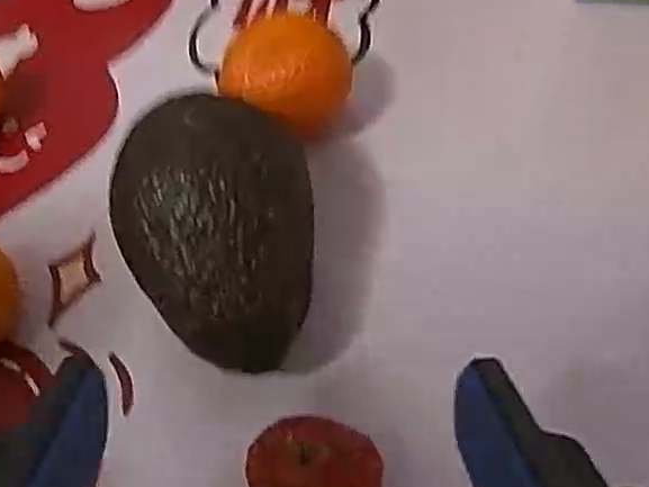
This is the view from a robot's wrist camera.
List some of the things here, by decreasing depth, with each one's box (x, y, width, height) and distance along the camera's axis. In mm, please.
1. orange fruit: [217, 11, 136, 127], 213 mm
2. dark green avocado: [109, 93, 205, 280], 167 mm

